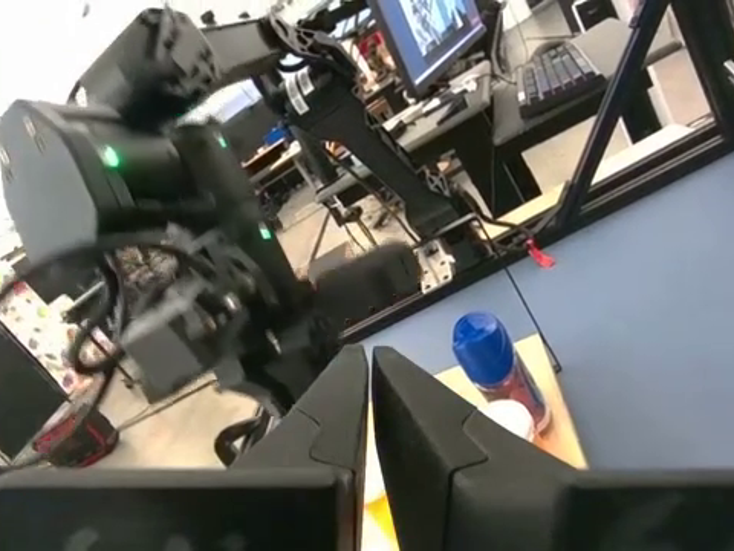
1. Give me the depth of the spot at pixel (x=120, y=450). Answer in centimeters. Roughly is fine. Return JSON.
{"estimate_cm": 322}
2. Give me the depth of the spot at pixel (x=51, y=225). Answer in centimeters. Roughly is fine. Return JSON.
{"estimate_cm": 21}
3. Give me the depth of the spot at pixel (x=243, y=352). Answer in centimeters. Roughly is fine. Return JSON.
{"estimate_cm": 25}
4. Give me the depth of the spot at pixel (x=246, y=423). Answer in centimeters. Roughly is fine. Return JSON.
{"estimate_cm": 71}
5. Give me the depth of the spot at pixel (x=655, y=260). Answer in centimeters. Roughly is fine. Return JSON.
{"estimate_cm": 58}
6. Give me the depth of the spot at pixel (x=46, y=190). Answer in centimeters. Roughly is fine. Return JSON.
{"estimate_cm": 21}
